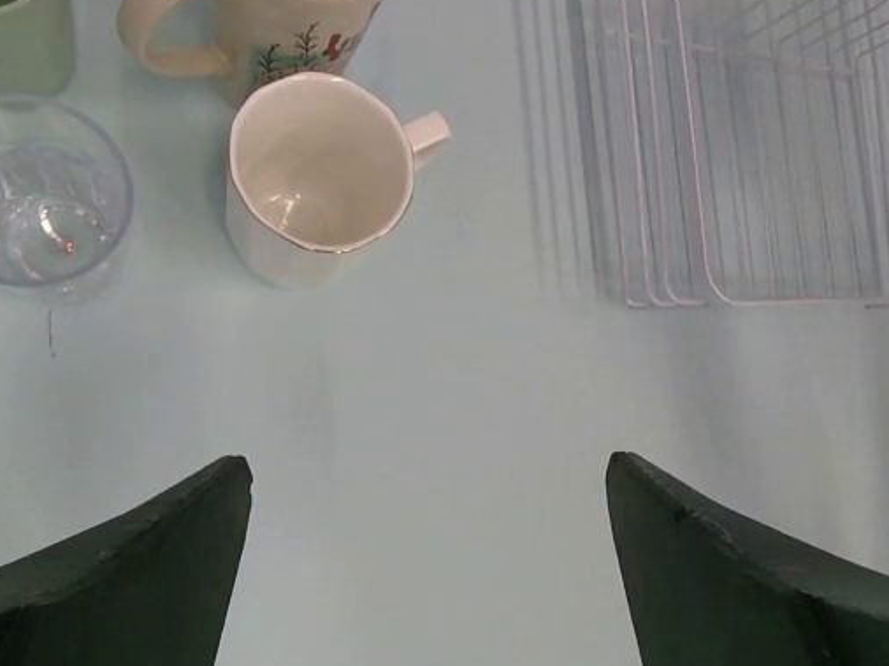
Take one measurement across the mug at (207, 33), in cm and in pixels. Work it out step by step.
Actual span ≈ 11.0 cm
Edge pixels: (120, 33), (364, 33)
Span in pixels = 364 - 120 = 244 px
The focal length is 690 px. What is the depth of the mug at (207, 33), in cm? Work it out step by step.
Distance from the camera = focal length · actual span / span in pixels = 690 · 11.0 / 244 = 31.1 cm
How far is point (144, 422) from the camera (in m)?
0.374
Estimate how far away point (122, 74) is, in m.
0.387
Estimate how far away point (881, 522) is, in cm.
54.4
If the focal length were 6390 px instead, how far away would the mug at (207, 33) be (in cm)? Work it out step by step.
Distance from the camera = focal length · actual span / span in pixels = 6390 · 11.0 / 244 = 288.1 cm
